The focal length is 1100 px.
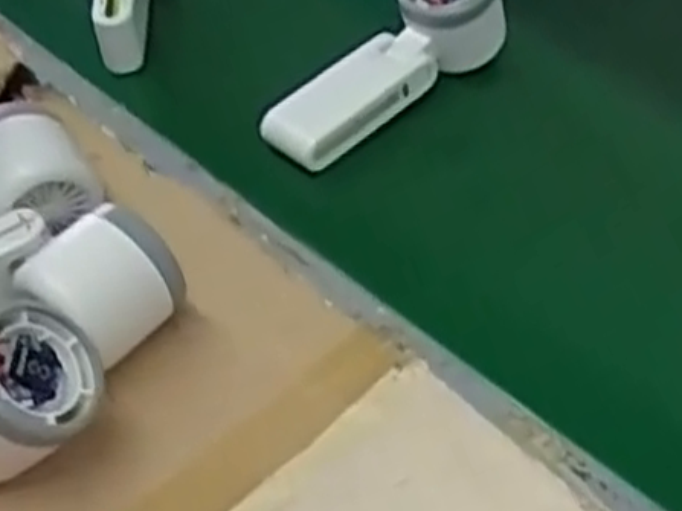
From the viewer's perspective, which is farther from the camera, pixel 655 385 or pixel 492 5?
pixel 655 385

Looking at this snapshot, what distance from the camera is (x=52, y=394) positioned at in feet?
1.457

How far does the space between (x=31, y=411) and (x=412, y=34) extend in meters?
0.324

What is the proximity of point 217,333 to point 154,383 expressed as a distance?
0.036 m

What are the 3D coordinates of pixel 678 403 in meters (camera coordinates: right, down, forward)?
(0.264, 0.116, 0.843)

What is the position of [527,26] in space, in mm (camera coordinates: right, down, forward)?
(195, -240, 1134)

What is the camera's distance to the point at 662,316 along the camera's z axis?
840 millimetres

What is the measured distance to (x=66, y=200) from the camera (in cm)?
54.0

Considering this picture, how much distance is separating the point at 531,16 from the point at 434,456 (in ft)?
2.538

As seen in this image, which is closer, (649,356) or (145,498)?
(145,498)

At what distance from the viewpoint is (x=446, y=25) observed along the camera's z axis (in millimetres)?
635

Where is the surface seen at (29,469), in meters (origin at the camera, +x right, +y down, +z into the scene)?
(-0.127, 0.087, 0.463)

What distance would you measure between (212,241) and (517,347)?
0.375 metres

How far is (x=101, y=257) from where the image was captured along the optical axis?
48.7cm

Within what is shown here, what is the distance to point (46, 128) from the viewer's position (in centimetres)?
54.1

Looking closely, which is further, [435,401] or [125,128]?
[125,128]

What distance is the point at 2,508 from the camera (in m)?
0.458

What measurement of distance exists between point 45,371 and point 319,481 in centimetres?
11.7

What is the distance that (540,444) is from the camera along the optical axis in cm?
45.7

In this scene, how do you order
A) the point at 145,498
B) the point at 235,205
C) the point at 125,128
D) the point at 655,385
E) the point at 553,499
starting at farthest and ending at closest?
the point at 655,385 > the point at 125,128 > the point at 235,205 > the point at 145,498 > the point at 553,499

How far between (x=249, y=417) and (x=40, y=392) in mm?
91

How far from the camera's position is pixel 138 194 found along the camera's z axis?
0.562m

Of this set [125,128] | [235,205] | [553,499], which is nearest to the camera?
[553,499]
